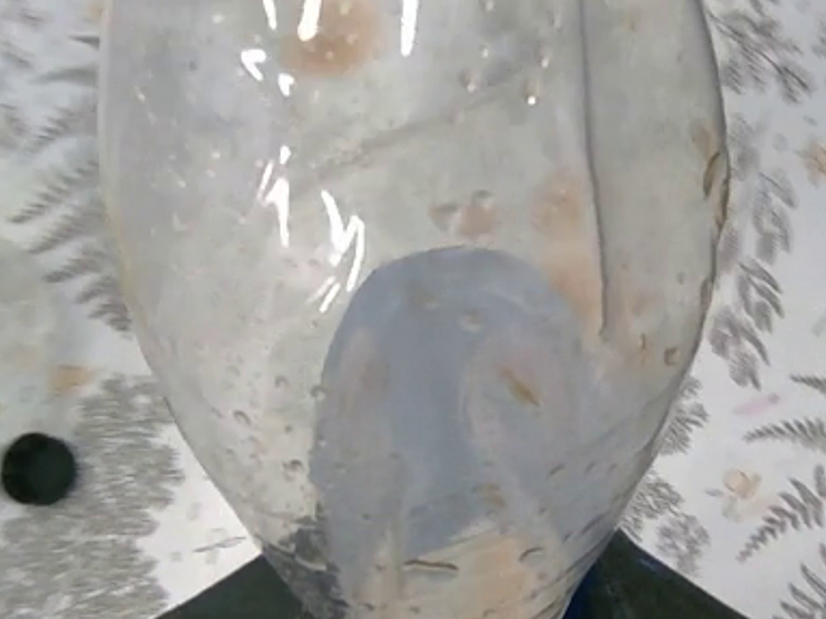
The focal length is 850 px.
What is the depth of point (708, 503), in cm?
30.5
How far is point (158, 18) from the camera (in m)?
0.064
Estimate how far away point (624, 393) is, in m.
0.073
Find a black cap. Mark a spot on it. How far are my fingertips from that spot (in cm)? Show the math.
Where the fingertips would meet: pixel (471, 490), depth ≈ 14.9 cm
Black cap: pixel (37, 464), depth ≈ 35.8 cm
Ahead = object depth - fingertip depth = 35.8 - 14.9 = 20.9 cm
Right of the fingertips ≈ -18.7 cm
Down from the fingertips ≈ 1.5 cm
Distance = √(ahead² + right² + down²) = √(20.9² + (-18.7)² + 1.5²) = 28.1 cm
